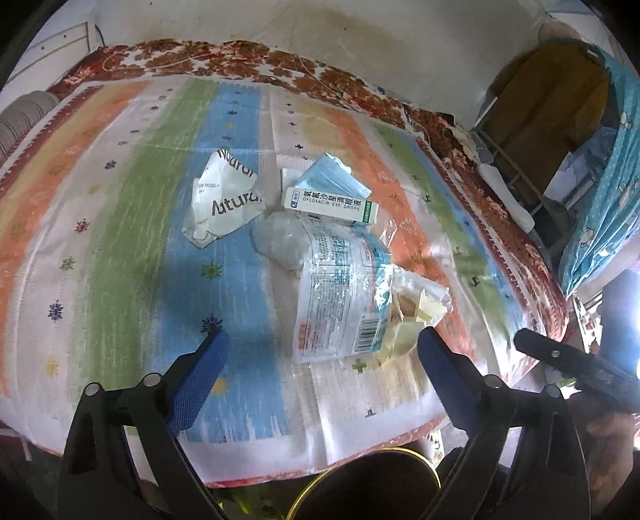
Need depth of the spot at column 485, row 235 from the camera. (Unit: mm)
620 mm

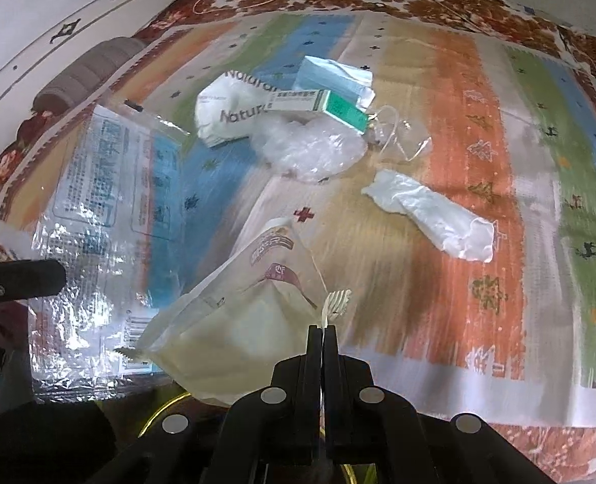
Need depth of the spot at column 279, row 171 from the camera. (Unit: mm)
366 mm

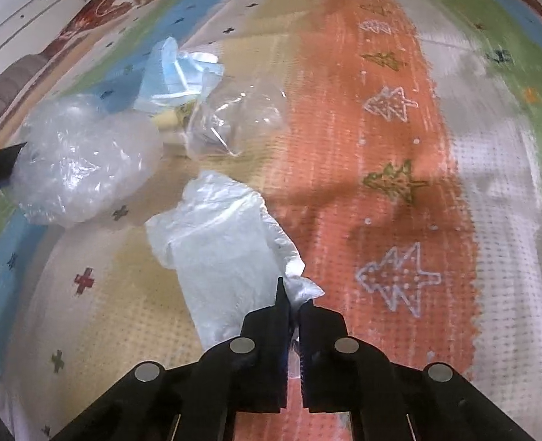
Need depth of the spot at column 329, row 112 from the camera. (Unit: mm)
216 mm

